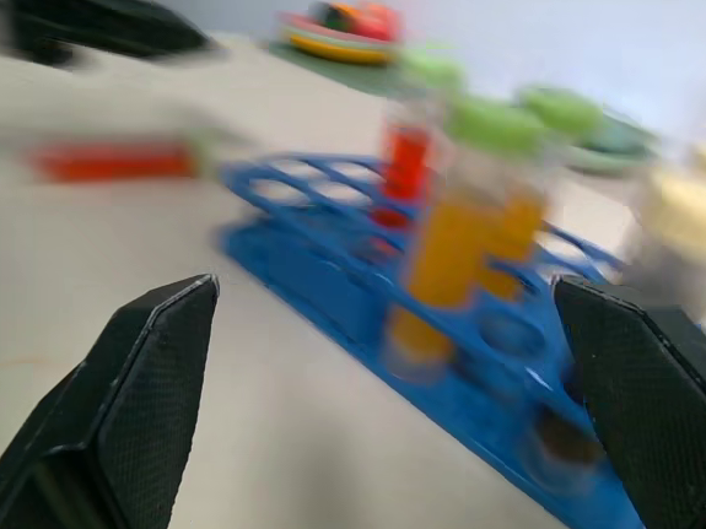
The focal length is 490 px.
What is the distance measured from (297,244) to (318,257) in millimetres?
14

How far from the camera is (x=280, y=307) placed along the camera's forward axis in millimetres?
252

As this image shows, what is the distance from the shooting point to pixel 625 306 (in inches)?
3.09

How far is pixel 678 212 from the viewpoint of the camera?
0.124 metres

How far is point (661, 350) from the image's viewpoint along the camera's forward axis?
0.226 feet

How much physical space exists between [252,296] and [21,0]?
0.613ft

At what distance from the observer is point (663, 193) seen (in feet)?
0.417

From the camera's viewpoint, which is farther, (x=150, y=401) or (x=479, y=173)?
(x=479, y=173)

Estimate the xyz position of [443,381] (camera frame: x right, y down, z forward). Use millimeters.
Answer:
(39, 50, 208)

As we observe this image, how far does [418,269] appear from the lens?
18.2 centimetres

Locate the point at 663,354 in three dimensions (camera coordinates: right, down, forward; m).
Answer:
(0.044, 0.013, 0.068)

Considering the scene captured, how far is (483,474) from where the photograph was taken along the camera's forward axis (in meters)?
0.193

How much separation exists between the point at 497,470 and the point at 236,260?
169mm

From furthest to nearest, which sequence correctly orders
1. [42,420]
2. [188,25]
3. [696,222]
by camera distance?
[188,25] → [696,222] → [42,420]

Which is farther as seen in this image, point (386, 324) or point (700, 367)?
point (386, 324)

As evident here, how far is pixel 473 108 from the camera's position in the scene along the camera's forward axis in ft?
0.495

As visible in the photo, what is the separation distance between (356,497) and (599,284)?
0.402 ft

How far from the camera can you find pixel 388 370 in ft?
0.712

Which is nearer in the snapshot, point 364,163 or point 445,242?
point 445,242

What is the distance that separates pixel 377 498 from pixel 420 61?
7.51 inches

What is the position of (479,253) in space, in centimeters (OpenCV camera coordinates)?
(4.5, -0.4, 17.3)

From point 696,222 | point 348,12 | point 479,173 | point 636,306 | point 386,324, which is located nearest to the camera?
point 636,306

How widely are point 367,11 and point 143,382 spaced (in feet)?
2.752
